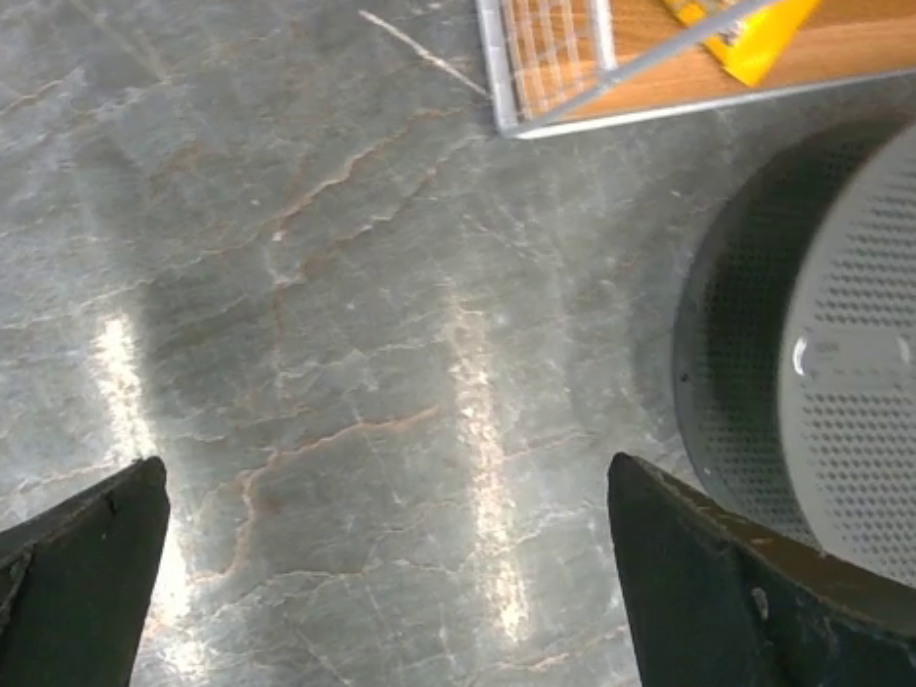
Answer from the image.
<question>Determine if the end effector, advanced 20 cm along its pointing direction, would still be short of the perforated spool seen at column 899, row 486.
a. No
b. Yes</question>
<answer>a</answer>
